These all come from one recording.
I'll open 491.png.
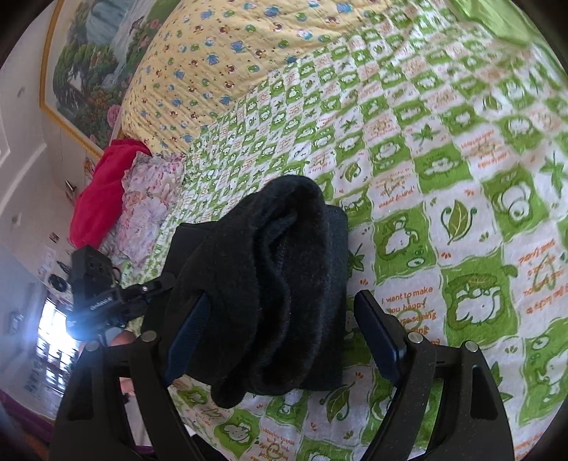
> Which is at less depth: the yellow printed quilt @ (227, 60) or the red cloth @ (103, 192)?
The yellow printed quilt
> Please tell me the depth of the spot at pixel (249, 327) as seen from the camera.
96 mm
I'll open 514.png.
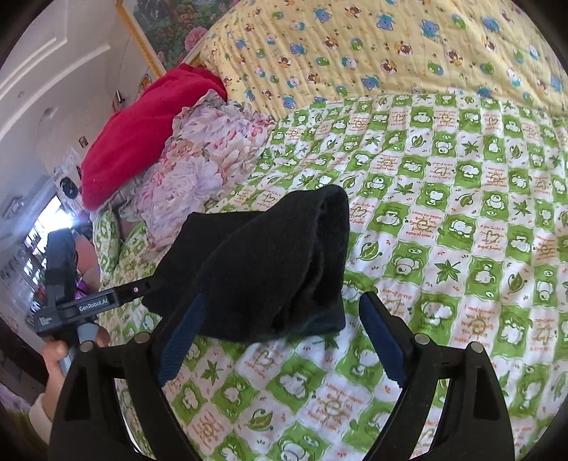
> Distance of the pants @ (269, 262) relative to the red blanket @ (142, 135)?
519 mm
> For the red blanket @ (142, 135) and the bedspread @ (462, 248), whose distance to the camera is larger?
The red blanket
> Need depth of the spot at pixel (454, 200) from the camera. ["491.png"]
99 mm
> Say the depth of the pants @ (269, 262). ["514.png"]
157 mm
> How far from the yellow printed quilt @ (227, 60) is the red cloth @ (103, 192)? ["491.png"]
613 mm
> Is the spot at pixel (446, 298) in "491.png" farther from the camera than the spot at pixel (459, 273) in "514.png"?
No
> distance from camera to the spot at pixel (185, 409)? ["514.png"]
156 mm
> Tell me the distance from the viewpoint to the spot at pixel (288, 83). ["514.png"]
412 mm
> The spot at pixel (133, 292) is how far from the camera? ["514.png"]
185 mm
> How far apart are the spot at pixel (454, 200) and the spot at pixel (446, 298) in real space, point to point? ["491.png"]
59 mm
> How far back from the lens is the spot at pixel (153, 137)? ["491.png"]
651 mm
